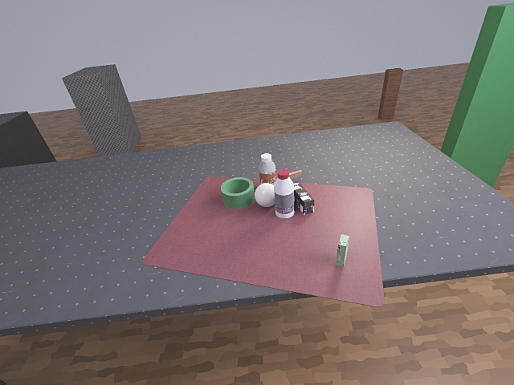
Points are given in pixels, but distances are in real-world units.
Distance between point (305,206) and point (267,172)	16.1cm
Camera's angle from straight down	55 deg
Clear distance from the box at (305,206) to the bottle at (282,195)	1.7cm
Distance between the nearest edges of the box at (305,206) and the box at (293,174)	7.9cm
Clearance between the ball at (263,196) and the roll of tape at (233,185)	1.1cm
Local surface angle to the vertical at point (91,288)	90 deg
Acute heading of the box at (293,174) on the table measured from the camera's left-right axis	21 deg
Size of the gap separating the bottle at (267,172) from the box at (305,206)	5.2cm
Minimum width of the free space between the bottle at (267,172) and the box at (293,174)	4.4cm
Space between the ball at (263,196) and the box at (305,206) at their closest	4.2cm
